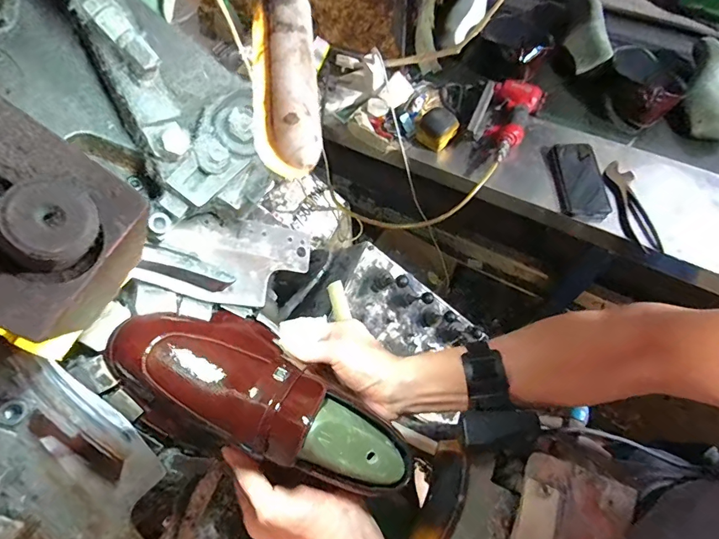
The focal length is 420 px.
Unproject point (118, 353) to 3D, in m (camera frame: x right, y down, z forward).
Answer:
(-0.193, 0.067, 0.338)

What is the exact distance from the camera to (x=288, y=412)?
0.34 metres

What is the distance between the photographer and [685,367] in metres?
0.34

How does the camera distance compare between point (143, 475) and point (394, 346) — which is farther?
point (394, 346)

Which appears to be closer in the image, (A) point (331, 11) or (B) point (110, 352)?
(B) point (110, 352)

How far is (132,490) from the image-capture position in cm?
32.6

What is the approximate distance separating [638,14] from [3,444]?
1.43 metres

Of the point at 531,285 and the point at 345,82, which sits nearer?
the point at 345,82

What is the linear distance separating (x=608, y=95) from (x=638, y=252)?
402 mm

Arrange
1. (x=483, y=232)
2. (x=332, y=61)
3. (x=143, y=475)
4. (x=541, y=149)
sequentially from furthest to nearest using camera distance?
(x=483, y=232) → (x=332, y=61) → (x=541, y=149) → (x=143, y=475)

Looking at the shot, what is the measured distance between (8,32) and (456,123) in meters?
0.74

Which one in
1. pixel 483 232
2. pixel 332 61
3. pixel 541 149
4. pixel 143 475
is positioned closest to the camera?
pixel 143 475

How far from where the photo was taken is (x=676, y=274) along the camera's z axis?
2.503ft

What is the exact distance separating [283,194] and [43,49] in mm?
661

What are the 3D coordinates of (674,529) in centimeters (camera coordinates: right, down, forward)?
(29.5, 24.4, 39.6)

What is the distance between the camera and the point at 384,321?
76.9cm

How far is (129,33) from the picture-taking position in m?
0.33

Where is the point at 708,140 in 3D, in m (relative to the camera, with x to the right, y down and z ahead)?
(0.734, -0.271, 0.889)

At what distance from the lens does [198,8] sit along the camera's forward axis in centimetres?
104.8

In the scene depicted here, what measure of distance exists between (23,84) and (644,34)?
1310 millimetres

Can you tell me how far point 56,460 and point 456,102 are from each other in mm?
951

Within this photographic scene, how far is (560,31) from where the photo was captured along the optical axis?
39.79 inches

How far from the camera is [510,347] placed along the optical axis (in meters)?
0.41
